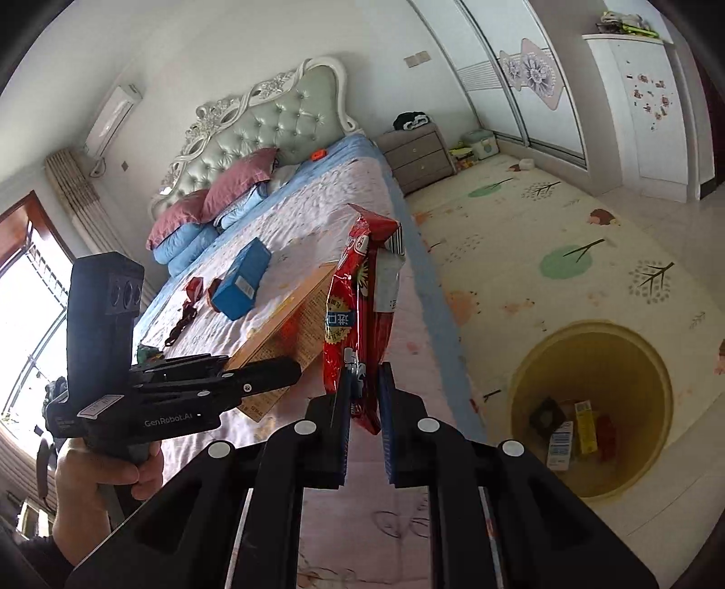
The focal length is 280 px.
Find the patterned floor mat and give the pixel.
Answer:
(544,236)

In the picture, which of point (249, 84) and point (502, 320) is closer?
point (502, 320)

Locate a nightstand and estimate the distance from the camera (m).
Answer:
[419, 156], 1.592 m

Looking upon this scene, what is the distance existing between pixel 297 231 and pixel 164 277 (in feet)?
7.962

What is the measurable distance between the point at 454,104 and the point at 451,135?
26.4cm

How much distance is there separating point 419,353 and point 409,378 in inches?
1.18

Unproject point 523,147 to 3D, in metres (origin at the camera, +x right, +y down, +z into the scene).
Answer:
(0.968, -0.936, 1.253)

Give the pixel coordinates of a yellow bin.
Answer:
(635,349)

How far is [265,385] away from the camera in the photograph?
0.502 ft

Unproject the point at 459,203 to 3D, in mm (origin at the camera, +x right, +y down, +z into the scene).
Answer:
(518, -533, 1336)

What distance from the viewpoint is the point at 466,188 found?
4.699 ft

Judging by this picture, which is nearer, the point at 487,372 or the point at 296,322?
the point at 296,322

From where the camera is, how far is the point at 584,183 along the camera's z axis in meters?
0.864

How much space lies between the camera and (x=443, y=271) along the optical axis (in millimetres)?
1028

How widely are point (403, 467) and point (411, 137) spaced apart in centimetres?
183.9

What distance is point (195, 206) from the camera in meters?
1.600

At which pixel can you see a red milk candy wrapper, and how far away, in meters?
(351,317), 0.115 meters

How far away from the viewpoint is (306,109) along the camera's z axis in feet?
5.169

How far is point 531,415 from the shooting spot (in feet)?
1.506

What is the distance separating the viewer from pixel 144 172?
178.3 centimetres

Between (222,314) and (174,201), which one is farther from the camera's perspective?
(174,201)
